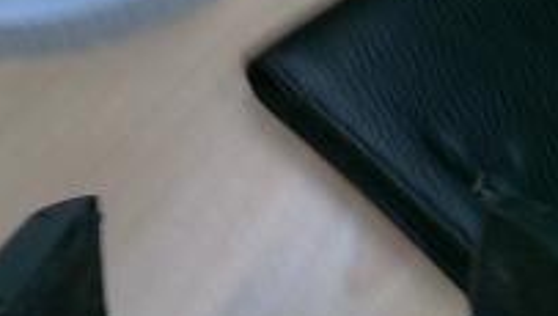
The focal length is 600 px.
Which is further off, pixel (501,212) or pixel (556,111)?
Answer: Pixel (556,111).
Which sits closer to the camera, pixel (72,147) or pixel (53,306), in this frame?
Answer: Pixel (53,306).
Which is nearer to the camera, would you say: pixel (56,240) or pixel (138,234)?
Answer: Pixel (56,240).
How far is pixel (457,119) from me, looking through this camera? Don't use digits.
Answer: Sixteen centimetres.
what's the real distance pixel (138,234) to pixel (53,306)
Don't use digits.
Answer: Eight centimetres.
